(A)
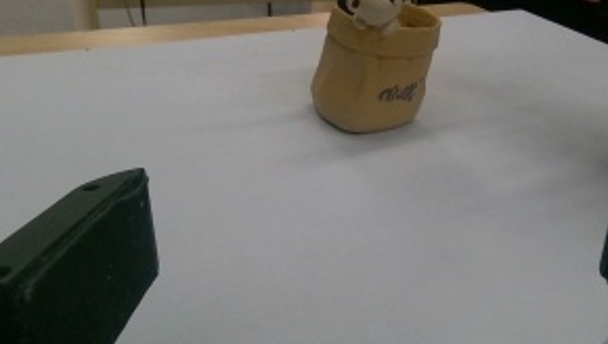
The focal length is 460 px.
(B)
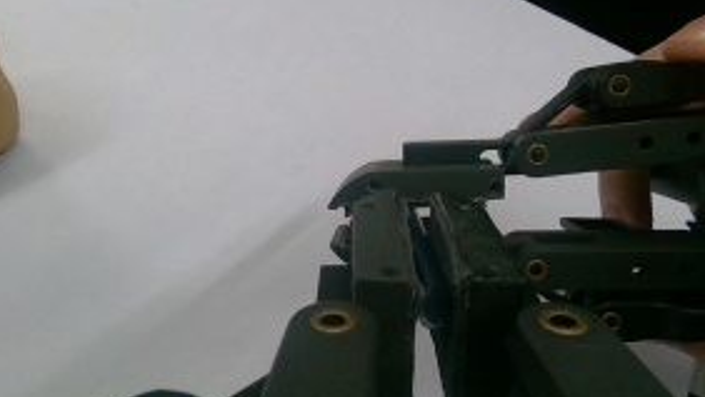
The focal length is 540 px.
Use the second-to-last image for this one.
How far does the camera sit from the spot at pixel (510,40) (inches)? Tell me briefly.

Roughly 21.1 in from the viewpoint.

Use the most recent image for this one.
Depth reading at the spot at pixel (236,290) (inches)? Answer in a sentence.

That's 8.5 in.

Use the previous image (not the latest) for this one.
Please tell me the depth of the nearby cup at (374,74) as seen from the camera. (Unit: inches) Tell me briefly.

About 11.8 in from the camera.

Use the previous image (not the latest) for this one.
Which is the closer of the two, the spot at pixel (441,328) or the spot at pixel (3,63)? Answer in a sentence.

That's the spot at pixel (441,328).

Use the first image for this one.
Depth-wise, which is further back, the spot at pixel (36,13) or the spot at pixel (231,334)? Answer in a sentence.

The spot at pixel (36,13) is farther.

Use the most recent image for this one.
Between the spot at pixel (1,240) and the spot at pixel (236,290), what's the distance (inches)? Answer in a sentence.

The distance is about 3.6 in.

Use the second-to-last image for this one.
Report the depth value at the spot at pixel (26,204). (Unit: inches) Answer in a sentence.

The spot at pixel (26,204) sits about 9.3 in away.

